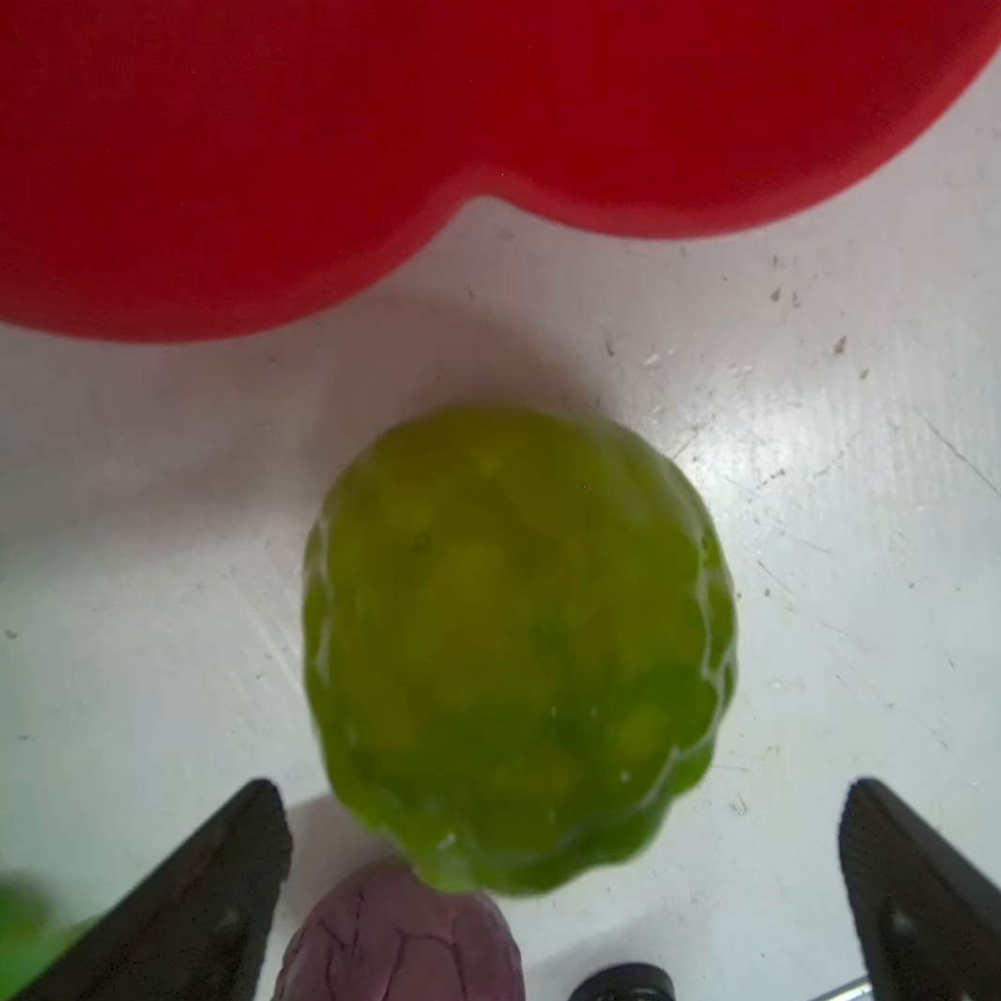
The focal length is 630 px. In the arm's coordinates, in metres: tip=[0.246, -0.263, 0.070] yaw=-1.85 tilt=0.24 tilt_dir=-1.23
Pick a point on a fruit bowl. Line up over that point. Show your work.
Fruit bowl: at (126, 123)
Going straight down, the gripper lands at: (558, 819)
Gap right in the image ≈ -0.050 m
Gap up in the image ≈ 0.091 m
Image right, in the arm's axes = (cos(yaw), sin(yaw)) = (cos(-1.85), sin(-1.85)) = (-0.276, -0.961)
Image up, in the arm's axes = (-sin(yaw), cos(yaw)) = (0.961, -0.276)
Move = gap right × image right + gap up × image up = -0.050 × (-0.276, -0.961) + 0.091 × (0.961, -0.276) = (0.101, 0.023) m
New position = tip + move = (0.246, -0.263) + (0.101, 0.023) = (0.347, -0.240) m
Length of the move = √(0.101² + 0.023²) = 0.104 m
Lined up before moving (within 0.02 m)? 0.104 ≥ 0.02, so no
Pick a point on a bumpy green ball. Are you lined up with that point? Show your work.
Bumpy green ball: at (597, 621)
Going straight down, the gripper lands at: (558, 819)
Gap right in the image ≈ 0.006 m
Gap up in the image ≈ 0.031 m
Image right, in the arm's axes = (cos(yaw), sin(yaw)) = (cos(-1.85), sin(-1.85)) = (-0.276, -0.961)
Image up, in the arm's axes = (-sin(yaw), cos(yaw)) = (0.961, -0.276)
Move = gap right × image right + gap up × image up = 0.006 × (-0.276, -0.961) + 0.031 × (0.961, -0.276) = (0.028, -0.014) m
New position = tip + move = (0.246, -0.263) + (0.028, -0.014) = (0.274, -0.277) m
Length of the move = √(0.028² + (-0.014)²) = 0.031 m
Lined up (within 0.02 m)? 0.031 ≥ 0.02, so no
